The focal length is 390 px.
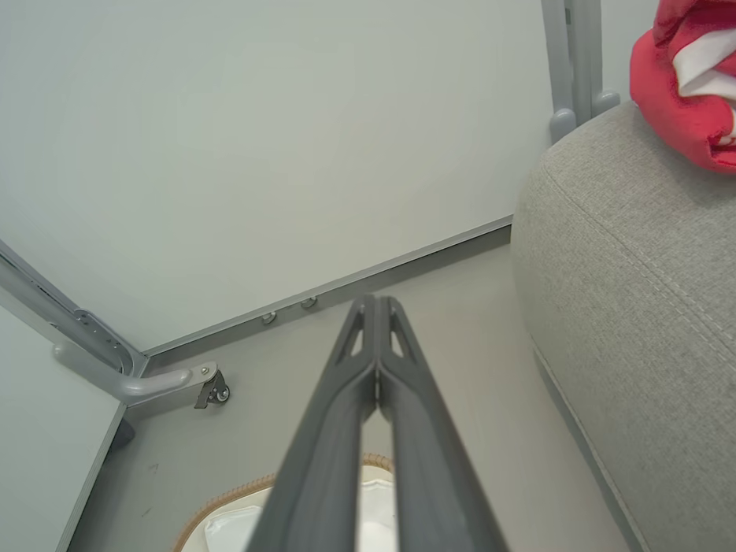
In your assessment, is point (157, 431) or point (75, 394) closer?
point (75, 394)

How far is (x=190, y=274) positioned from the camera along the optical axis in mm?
734

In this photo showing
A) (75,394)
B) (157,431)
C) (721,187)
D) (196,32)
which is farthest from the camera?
(157,431)

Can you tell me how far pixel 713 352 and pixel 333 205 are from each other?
557mm

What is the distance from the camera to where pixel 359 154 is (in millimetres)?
617

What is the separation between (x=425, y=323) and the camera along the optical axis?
0.705 m

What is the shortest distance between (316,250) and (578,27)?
534 mm

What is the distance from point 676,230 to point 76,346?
854mm

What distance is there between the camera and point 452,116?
59.2 centimetres

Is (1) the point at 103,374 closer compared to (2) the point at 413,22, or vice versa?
(2) the point at 413,22

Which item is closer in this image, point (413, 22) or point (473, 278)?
point (413, 22)

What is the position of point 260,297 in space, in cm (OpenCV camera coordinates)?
(-21.8, 4.4, 78.4)

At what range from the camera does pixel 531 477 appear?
0.462 meters

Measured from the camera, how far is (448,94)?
0.572 meters

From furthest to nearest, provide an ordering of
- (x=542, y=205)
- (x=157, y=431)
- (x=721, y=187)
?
(x=157, y=431), (x=542, y=205), (x=721, y=187)

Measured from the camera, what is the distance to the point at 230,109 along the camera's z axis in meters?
0.559

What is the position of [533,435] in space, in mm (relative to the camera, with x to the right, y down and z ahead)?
(214, 206, 497)

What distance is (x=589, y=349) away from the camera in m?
0.282

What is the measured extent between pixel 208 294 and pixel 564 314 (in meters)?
0.660

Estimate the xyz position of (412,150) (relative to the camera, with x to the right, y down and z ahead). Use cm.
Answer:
(7.2, -20.3, 61.9)

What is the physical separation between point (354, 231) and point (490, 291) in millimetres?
269

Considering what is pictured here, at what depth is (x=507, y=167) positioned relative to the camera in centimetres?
65.0

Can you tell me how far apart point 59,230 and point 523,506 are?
82.9 cm
